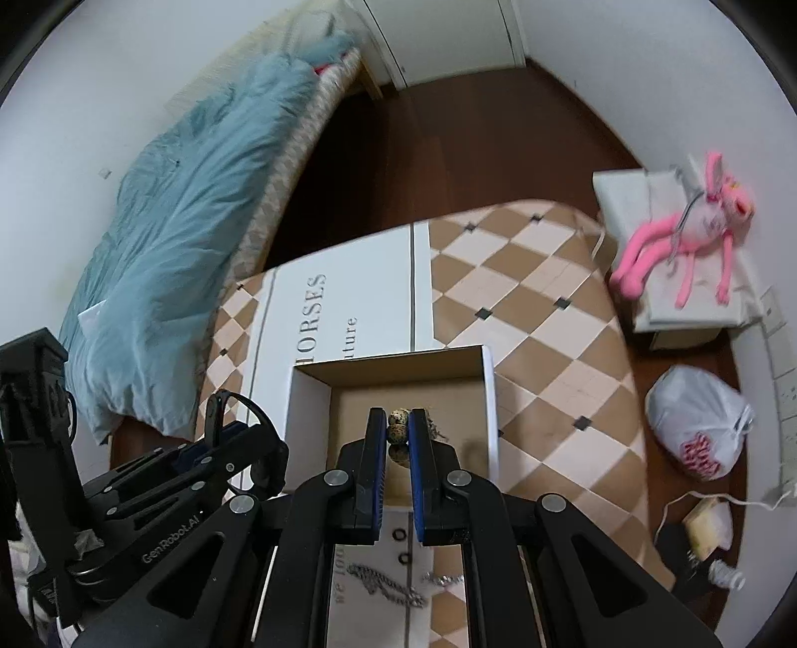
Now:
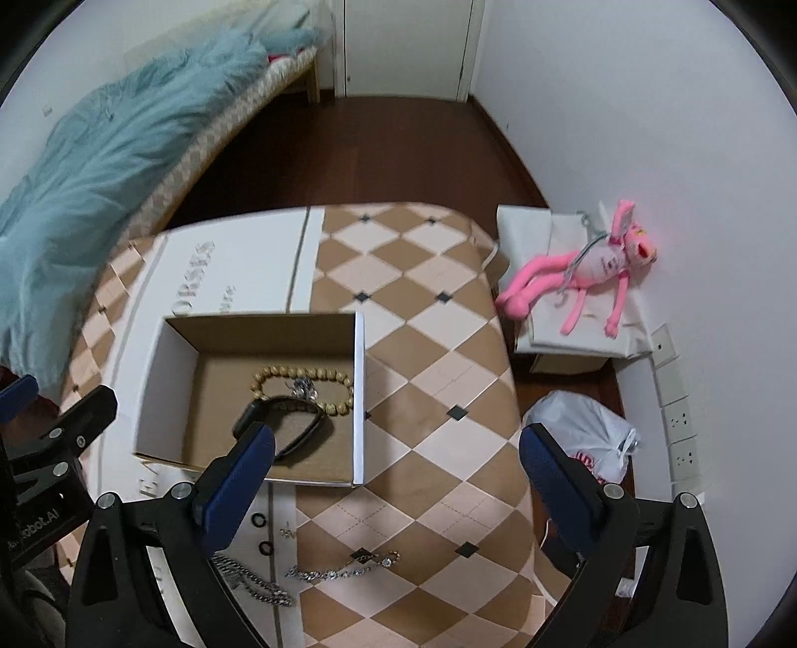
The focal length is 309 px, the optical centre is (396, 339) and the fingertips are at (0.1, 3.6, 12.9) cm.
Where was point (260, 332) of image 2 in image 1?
[389, 367]
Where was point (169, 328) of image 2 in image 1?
[300, 373]
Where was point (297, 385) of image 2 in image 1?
[430, 421]
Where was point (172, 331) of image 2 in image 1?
[303, 376]
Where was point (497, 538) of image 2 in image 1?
[614, 539]
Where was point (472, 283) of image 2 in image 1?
[588, 283]
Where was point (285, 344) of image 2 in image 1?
[414, 374]
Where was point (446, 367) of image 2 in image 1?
[571, 377]
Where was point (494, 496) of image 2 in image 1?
[613, 503]
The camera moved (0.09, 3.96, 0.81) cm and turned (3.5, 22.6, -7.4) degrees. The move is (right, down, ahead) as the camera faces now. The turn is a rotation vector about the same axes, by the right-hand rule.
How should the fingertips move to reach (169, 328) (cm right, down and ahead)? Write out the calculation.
Match in image 1: (300, 373)
Lens distortion: too large to triangulate
Depth ≈ 21.6 cm
Right of the camera ≈ -19.8 cm
Down from the camera ≈ -1.0 cm
Offset = (right, down, depth) − fingertips = (-19.8, -1.0, 21.6) − (0.1, 3.6, 12.9) = (-19.9, -4.6, 8.7) cm
Would closing now pinch that exact spot? no
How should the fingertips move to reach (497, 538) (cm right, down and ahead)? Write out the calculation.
Match in image 1: (614, 539)
Lens distortion: too large to triangulate
Depth ≈ 20.4 cm
Right of the camera ≈ 8.3 cm
Down from the camera ≈ 16.3 cm
Offset = (right, down, depth) − fingertips = (8.3, 16.3, 20.4) − (0.1, 3.6, 12.9) = (8.2, 12.7, 7.5) cm
Would closing now pinch that exact spot? no
